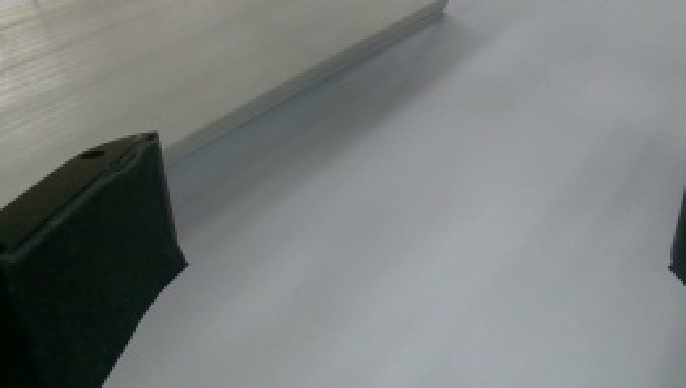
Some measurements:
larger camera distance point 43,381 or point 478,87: Point 478,87.
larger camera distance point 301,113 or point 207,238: Point 301,113.
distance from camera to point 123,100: 11.5 inches.
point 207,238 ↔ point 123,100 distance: 3.5 inches.
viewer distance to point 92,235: 3.1 inches.
